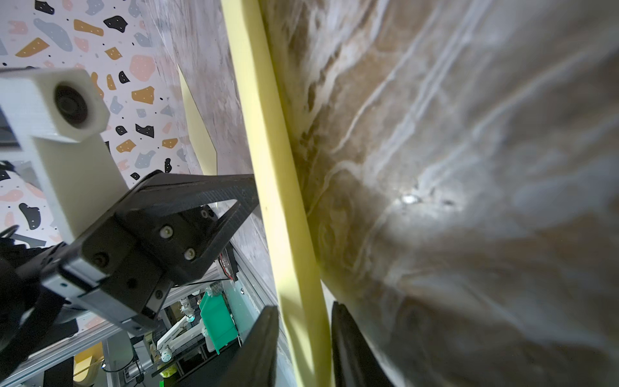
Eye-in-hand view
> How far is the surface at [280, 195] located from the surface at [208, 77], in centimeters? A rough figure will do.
16 centimeters
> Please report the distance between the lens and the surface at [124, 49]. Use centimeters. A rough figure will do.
53 centimeters
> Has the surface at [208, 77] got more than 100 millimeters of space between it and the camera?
yes
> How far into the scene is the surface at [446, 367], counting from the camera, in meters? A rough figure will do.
0.07 meters
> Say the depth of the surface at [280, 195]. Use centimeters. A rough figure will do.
9 centimeters
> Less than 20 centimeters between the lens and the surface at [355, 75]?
yes
